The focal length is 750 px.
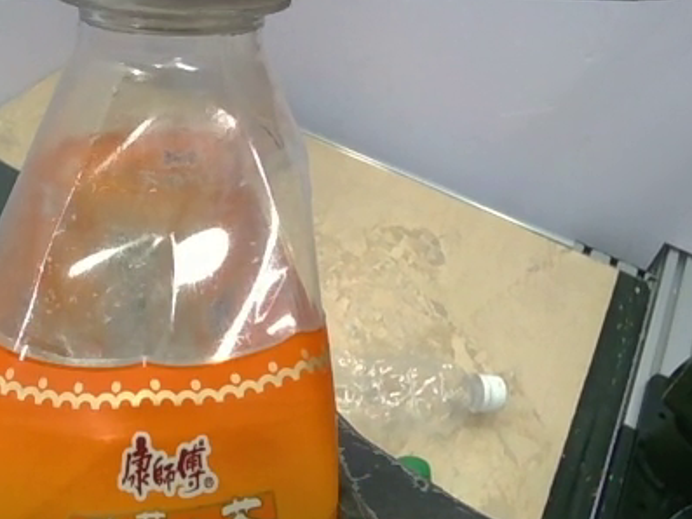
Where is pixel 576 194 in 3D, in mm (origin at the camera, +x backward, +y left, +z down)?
(-887, -249, -72)

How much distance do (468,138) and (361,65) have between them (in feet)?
0.486

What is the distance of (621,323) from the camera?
2.632 ft

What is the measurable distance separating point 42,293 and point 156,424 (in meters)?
0.019

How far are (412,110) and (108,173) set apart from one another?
839 mm

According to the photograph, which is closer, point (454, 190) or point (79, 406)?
point (79, 406)

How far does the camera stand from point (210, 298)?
0.082 meters

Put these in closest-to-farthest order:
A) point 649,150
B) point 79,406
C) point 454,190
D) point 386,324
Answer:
point 79,406 → point 386,324 → point 649,150 → point 454,190

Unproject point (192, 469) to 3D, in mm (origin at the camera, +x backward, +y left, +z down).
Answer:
(-76, 16, 22)

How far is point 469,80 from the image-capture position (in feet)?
2.804

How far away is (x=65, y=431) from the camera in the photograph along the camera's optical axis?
2.89 inches

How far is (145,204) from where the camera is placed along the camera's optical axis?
0.083m

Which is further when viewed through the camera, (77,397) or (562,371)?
(562,371)

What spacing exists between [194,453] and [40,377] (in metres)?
0.018

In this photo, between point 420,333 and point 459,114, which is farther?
point 459,114

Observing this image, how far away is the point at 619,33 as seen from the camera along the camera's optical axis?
30.38 inches

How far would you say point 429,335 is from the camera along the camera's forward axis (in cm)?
72.9

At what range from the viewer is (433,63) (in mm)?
858

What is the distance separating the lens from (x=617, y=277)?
0.855m

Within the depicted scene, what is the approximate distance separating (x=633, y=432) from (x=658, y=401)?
0.035 meters

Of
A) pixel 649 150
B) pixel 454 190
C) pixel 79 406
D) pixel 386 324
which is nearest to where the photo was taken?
pixel 79 406

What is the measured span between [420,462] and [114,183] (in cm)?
56.1

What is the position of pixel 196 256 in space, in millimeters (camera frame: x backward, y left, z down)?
(-83, 17, 0)
